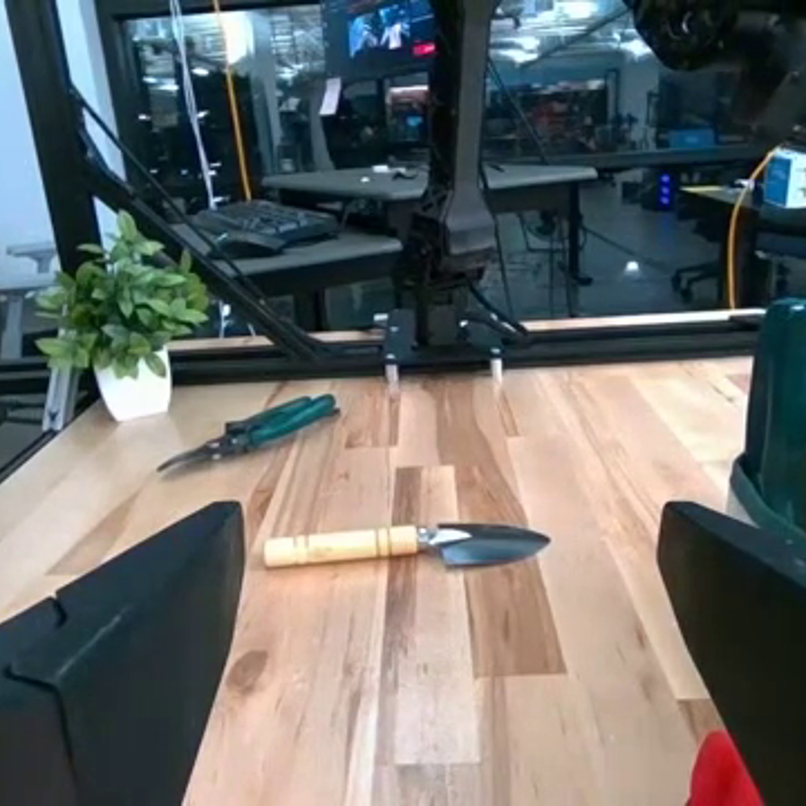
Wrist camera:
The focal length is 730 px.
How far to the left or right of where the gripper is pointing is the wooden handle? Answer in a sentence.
The lateral move that lines the hand up with the wooden handle is 3.0 cm to the left.
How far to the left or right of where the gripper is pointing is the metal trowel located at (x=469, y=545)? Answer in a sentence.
The lateral move that lines the hand up with the metal trowel is 3.2 cm to the right.
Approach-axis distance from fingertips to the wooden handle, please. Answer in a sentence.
Along the tool axis, the wooden handle sits beyond the tool tip by 28.0 cm.
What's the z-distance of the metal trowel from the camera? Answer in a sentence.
The estimated depth of the metal trowel from the camera is 43.7 cm.
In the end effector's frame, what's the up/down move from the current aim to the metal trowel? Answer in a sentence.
The vertical component of the metal trowel's offset from the gripper axis, in the wrist image, is 17.7 cm down.
